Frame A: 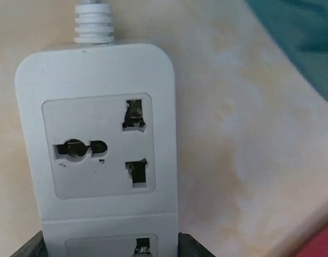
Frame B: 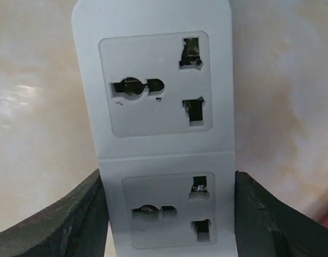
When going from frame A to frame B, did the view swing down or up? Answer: down
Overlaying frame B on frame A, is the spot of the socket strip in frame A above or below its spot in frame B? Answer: below
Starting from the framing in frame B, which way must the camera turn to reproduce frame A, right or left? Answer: right
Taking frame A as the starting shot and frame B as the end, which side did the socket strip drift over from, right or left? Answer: left
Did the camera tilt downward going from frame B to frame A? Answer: no
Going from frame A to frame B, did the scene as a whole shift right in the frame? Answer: yes
